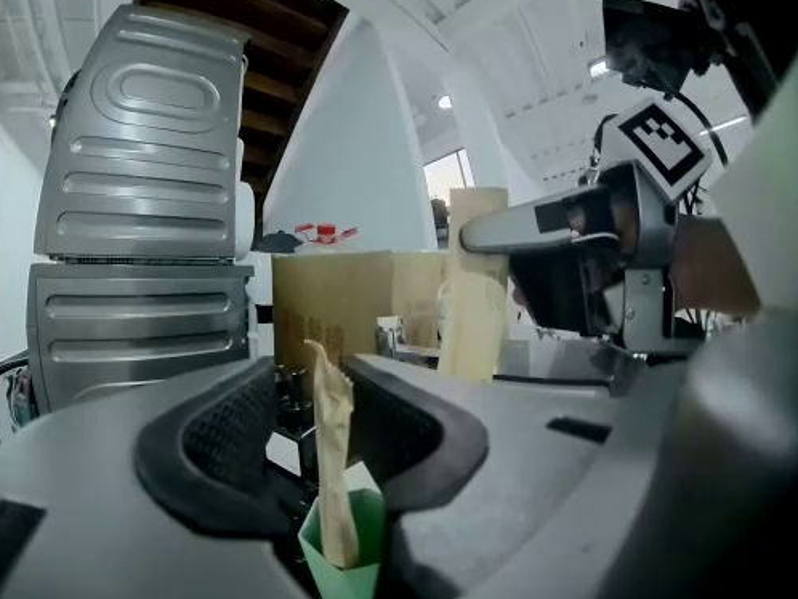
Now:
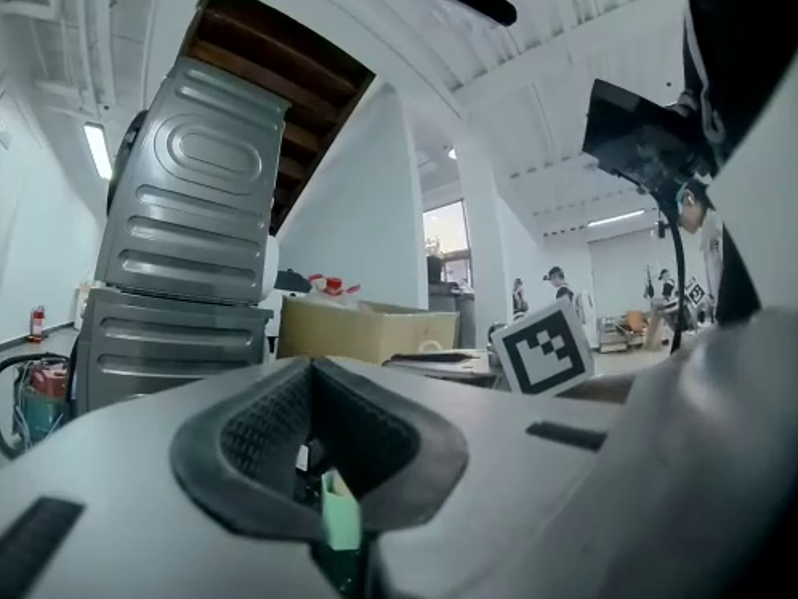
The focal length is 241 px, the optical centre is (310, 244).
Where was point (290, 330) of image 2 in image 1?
[283, 291]
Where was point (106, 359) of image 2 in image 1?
[58, 345]
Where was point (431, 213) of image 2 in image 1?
[431, 166]
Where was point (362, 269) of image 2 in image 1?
[360, 217]
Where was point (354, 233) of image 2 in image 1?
[347, 182]
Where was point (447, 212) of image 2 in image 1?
[447, 163]
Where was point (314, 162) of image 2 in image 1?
[294, 114]
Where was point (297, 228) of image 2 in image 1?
[285, 191]
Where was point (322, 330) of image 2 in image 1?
[320, 282]
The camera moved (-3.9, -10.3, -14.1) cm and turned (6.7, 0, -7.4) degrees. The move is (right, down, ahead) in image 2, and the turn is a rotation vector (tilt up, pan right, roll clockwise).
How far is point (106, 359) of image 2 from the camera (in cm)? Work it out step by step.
In image 1: (58, 345)
Lens distortion: too large to triangulate
Depth by eye: about 45.7 cm
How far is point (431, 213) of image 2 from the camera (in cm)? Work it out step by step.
In image 1: (431, 166)
Lens distortion: too large to triangulate
Depth by eye: about 396.6 cm
